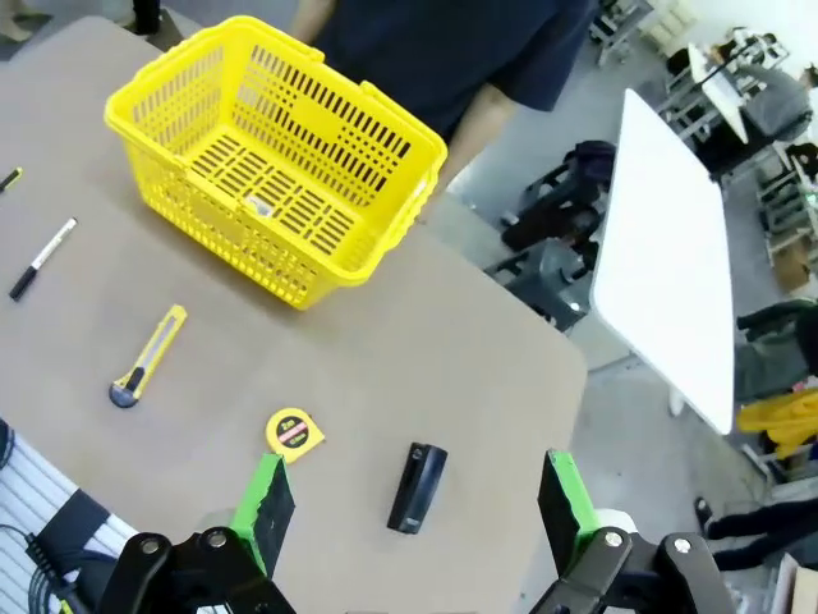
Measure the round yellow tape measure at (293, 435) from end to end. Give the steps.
Real span: about 5.7 cm
Endpoints: (276, 412), (304, 451)
Span in pixels = sqrt((304 - 276)^2 + (451 - 412)^2) = 48 px
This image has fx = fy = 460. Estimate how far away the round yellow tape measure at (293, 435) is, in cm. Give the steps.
Distance from the camera = focal length * real span / span in pixels = 460 * 5.7 / 48 = 54.6 cm
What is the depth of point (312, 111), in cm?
58.2
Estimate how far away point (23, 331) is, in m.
0.43
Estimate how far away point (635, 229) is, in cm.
107.7
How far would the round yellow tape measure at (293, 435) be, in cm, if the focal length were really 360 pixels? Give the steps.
Distance from the camera = focal length * real span / span in pixels = 360 * 5.7 / 48 = 42.8 cm
